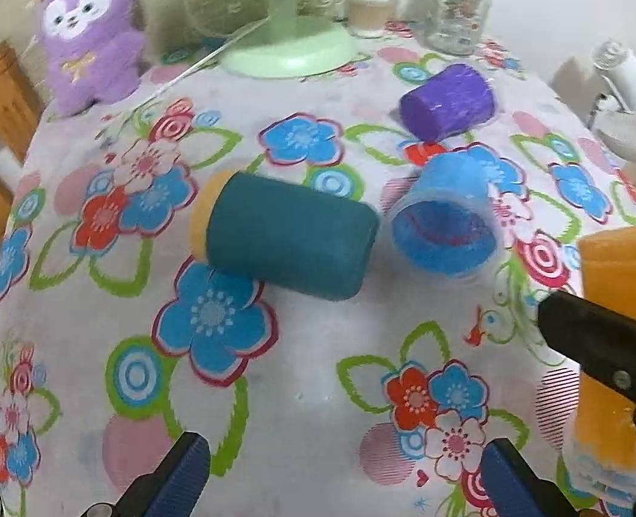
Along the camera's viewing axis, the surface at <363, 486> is 18.3 centimeters out.
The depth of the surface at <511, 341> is 23.0 centimeters.
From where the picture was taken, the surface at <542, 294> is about 25.1 centimeters away.
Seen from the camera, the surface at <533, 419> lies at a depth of 20.0 centimeters.
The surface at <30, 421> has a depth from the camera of 19.5 centimeters.
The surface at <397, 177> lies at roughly 30.8 centimeters from the camera.
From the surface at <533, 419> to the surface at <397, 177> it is 21.9 centimeters.
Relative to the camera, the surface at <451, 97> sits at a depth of 29.5 centimeters.
